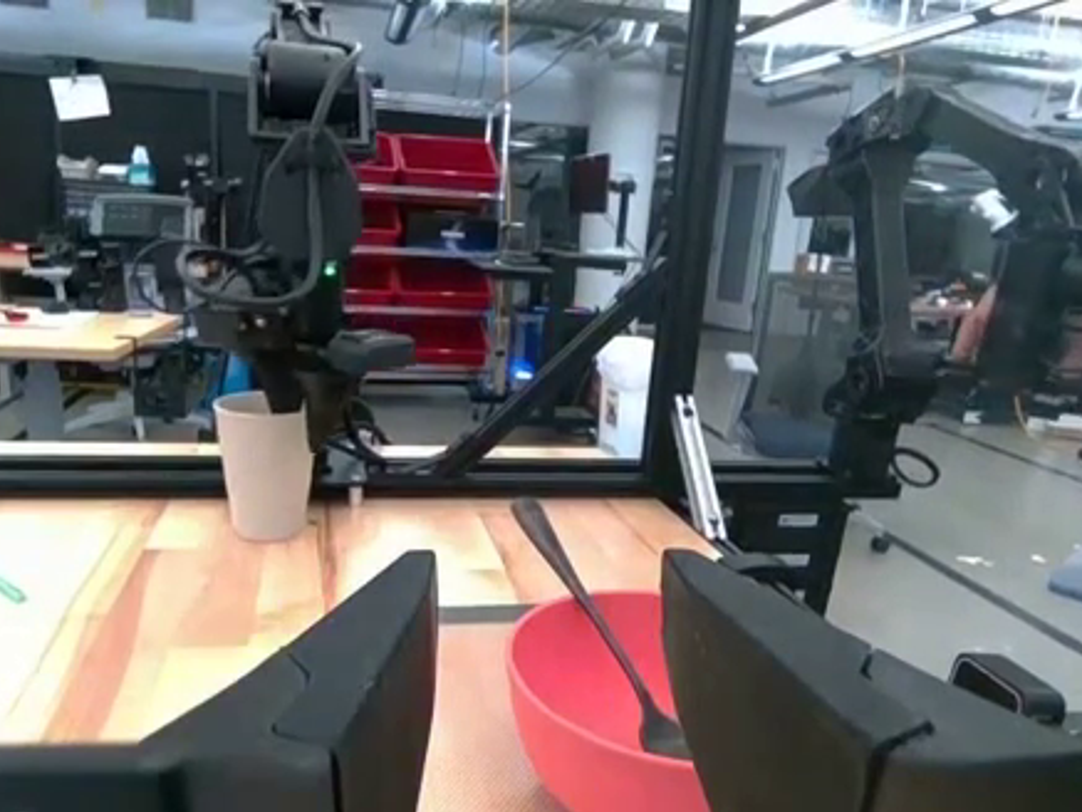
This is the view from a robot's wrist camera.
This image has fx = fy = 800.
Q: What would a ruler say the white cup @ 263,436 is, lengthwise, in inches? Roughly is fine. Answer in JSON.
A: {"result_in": 5}
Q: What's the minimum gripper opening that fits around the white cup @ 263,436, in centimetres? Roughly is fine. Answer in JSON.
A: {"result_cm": 7}
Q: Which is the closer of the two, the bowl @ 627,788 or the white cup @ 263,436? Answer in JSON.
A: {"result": "bowl"}
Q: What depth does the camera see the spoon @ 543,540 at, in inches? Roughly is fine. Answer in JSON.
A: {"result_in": 17}
